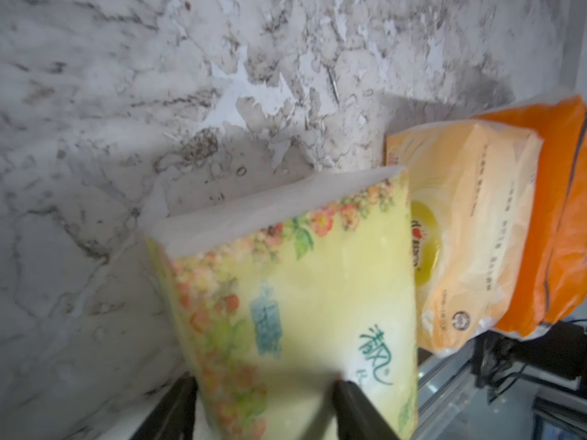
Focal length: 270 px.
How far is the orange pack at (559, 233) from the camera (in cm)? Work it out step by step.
Actual size ~ 14.8 cm
Edges: (550, 105), (565, 316)
Size in the image = sqrt((565 - 550)**2 + (316 - 105)**2) = 212 px
Depth = focal length * actual size / size in the image = 270 * 14.8 / 212 = 18.8 cm
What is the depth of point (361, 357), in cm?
9.6
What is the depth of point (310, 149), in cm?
13.5
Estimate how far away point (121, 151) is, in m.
0.09
